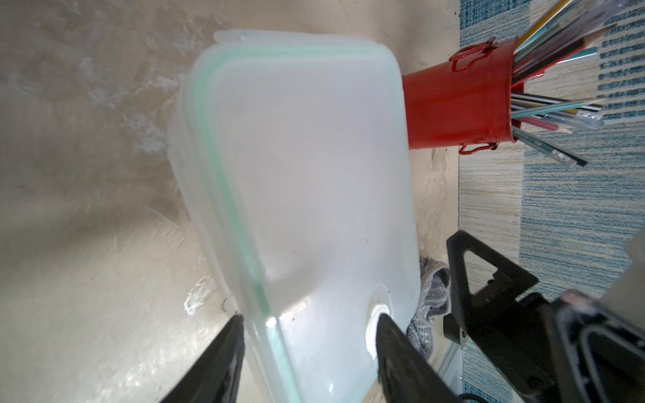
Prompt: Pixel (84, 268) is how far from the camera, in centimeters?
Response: Approx. 10.8 cm.

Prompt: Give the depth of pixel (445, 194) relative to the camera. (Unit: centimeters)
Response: Approx. 43.2 cm.

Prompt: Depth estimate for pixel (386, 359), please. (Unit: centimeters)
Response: Approx. 8.2 cm.

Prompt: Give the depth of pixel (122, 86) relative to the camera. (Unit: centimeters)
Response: Approx. 11.3 cm.

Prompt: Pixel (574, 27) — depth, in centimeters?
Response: Approx. 15.8 cm.

